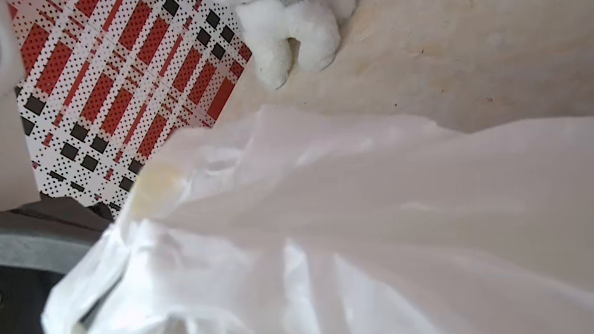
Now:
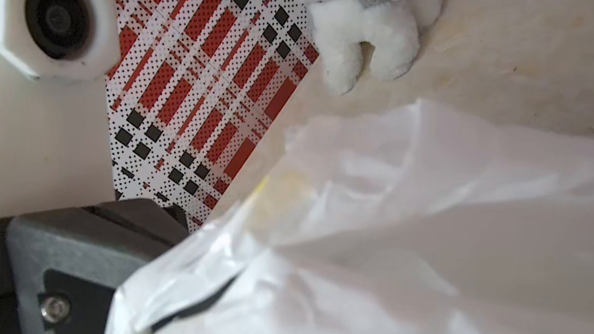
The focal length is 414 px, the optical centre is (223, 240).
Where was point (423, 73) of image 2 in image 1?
[346, 62]
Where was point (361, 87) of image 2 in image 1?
[293, 81]
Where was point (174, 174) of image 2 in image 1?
[125, 183]
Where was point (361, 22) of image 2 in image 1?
[284, 20]
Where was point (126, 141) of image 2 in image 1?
[72, 155]
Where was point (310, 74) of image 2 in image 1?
[246, 73]
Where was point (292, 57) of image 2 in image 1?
[227, 58]
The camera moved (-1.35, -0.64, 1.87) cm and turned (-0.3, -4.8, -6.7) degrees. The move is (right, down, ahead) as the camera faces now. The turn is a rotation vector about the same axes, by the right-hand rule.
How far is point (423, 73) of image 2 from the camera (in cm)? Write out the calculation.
Same point in image 1: (346, 62)
Lens distortion: small, but non-square pixels can throw off triangulation
Depth by eye ≈ 46.7 cm
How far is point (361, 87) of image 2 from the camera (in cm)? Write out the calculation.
Same point in image 1: (293, 81)
Lens distortion: small, but non-square pixels can throw off triangulation
Depth by eye ≈ 53.5 cm
